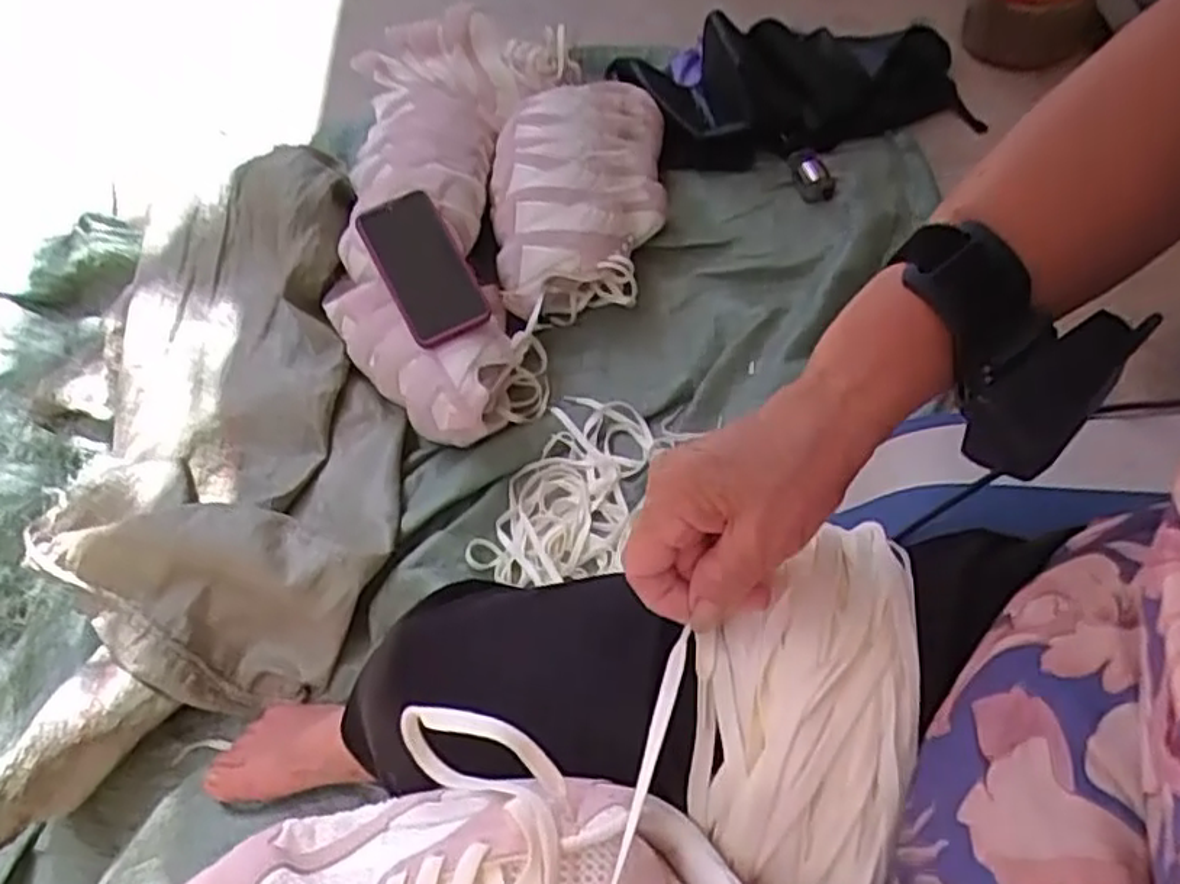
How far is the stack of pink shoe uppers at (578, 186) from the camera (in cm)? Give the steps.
Opposite edges: (573, 85), (573, 317)
Actual size ≈ 28.3 cm
Apparent size = 317 - 85 = 232 px
Focal length ≈ 870 px
Depth = focal length × actual size / apparent size = 870 × 28.3 / 232 = 106.1 cm
